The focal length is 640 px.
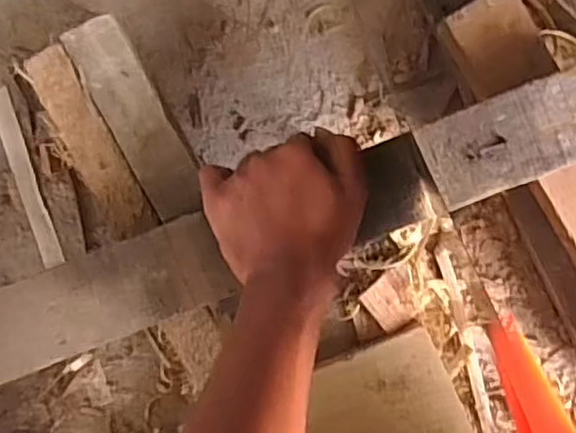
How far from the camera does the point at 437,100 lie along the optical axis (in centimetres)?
55.1

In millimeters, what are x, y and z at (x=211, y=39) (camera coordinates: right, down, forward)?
(-65, -153, 549)

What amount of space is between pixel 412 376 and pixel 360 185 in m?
0.207

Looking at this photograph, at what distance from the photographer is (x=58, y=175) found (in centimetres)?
55.5

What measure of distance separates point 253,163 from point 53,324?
0.180m

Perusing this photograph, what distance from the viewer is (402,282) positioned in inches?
21.58

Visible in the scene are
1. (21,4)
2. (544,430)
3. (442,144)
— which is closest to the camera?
(544,430)

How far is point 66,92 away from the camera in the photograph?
1.613 feet

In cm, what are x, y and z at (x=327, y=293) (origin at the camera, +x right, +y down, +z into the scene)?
(2.4, 4.5, 38.5)

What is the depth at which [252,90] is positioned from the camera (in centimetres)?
55.4

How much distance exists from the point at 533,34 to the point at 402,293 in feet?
0.773

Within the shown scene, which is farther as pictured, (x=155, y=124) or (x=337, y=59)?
(x=337, y=59)

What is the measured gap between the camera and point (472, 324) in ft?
1.840

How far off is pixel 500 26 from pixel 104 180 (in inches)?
12.59

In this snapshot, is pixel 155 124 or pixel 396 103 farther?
pixel 396 103

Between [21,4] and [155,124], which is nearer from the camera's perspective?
[155,124]

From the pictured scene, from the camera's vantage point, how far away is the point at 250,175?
1.393 feet

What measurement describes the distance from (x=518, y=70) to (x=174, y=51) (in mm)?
284

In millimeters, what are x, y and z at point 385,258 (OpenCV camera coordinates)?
(83, 36, 549)

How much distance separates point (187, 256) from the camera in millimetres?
459

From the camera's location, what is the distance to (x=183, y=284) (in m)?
0.463

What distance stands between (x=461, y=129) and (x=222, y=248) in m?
0.182

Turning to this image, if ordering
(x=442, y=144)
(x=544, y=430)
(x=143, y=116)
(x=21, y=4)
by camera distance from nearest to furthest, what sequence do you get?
1. (x=544, y=430)
2. (x=442, y=144)
3. (x=143, y=116)
4. (x=21, y=4)
